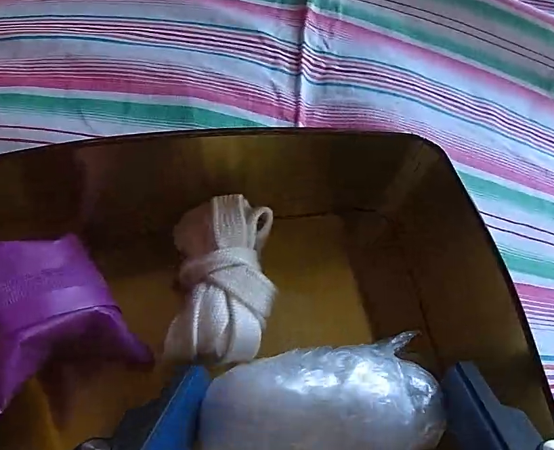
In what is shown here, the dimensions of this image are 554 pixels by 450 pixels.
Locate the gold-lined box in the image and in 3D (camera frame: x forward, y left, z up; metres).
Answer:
(470, 214), at (0.125, -0.062, 0.004)

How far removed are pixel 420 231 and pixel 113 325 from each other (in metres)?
0.111

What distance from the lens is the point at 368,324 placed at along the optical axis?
15.7 centimetres

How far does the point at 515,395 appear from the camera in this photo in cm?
10.5

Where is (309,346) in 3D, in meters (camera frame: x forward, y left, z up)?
(0.148, -0.011, -0.045)

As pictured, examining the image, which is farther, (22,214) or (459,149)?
(459,149)

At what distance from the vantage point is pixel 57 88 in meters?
0.190

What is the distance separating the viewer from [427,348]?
147 mm

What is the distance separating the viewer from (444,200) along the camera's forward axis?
0.135 m

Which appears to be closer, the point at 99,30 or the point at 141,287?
the point at 141,287

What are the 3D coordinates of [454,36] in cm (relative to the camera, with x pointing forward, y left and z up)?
(27.7, -13.3, 14.9)

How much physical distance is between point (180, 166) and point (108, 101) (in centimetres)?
9.0

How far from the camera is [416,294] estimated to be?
154mm

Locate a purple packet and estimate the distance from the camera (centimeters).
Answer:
(43, 316), 9.6 centimeters

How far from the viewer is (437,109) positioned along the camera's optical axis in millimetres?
235

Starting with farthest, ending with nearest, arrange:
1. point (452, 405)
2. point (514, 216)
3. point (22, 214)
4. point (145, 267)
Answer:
point (514, 216)
point (145, 267)
point (22, 214)
point (452, 405)

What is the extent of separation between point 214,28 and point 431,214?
0.571 feet

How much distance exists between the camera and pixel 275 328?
15.0 centimetres

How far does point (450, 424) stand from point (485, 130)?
8.07 inches
